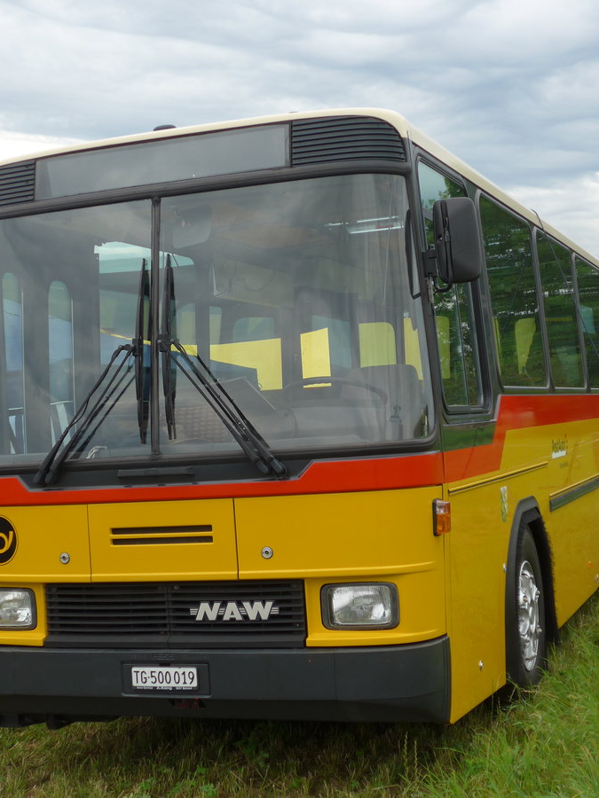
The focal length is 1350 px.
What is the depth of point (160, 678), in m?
5.691
